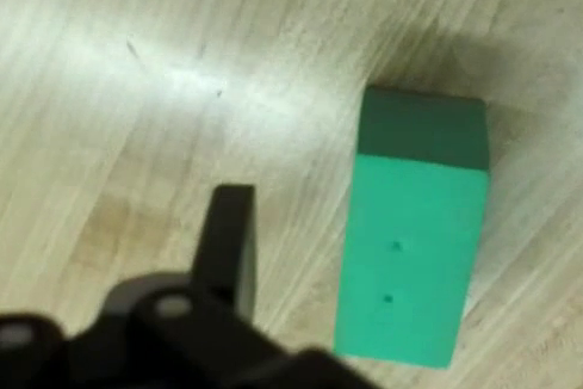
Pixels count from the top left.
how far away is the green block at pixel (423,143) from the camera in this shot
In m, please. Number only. 0.244
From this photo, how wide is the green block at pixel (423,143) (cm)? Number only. 3.7
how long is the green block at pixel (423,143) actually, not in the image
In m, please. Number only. 0.084
